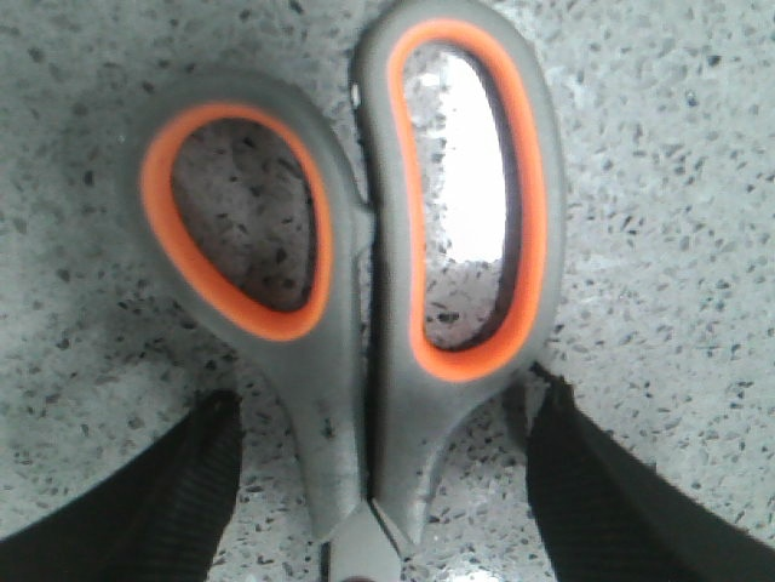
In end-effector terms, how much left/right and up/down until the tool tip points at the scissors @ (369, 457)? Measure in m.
0.003 meters left, 0.006 meters down
